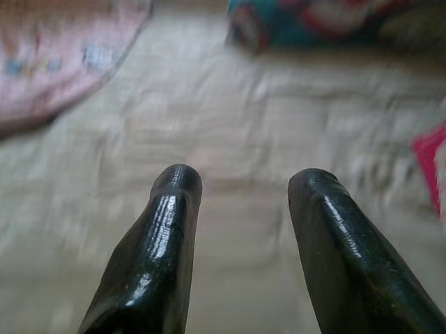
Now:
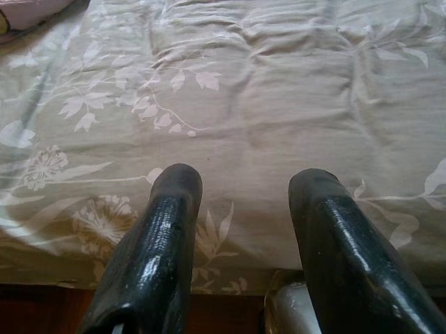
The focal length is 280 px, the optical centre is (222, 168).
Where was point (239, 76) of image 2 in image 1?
hidden
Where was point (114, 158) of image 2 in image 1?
[19, 291]
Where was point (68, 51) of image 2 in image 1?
[13, 164]
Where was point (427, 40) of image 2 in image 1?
hidden
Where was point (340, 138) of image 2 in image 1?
[269, 283]
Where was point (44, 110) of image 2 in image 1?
out of view
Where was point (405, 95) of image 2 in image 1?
hidden
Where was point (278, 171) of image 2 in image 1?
[202, 319]
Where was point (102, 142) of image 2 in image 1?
[12, 269]
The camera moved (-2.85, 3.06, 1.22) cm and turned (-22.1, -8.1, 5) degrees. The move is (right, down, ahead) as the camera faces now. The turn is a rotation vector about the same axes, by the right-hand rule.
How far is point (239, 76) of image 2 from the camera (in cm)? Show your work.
Same point in image 1: hidden, so can't triangulate
Depth ~ 36.0 cm
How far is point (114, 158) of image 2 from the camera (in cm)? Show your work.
Same point in image 1: (19, 291)
Lens distortion: small
Without the rotation = (19, 291) rotated by (22.1, 8.1, -5) degrees = (94, 184)
Disparity in y = 184 - 158 = 26 px
Pixels from centre = 184 - 168 = 16 px
Depth = (focal length * move down - pixels from centre * move ahead) / disparity = (280 * 3.06 - 16 * 1.22) / 26 = (856.8 - 19.52) / 26 = 837.28 / 26 = 32.2 cm
